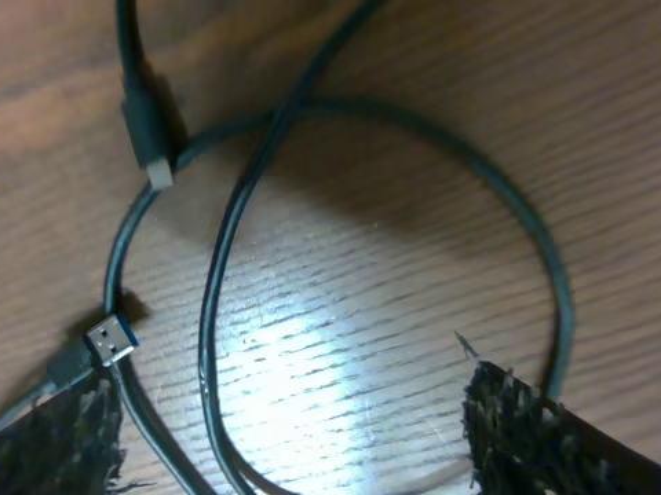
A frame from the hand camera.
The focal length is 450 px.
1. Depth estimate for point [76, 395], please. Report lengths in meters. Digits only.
0.075
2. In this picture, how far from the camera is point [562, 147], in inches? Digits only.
5.1
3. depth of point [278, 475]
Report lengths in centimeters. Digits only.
15.4
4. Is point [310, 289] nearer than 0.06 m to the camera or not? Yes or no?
No.
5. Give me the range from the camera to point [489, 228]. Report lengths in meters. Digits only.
0.134
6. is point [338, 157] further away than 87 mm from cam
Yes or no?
Yes.
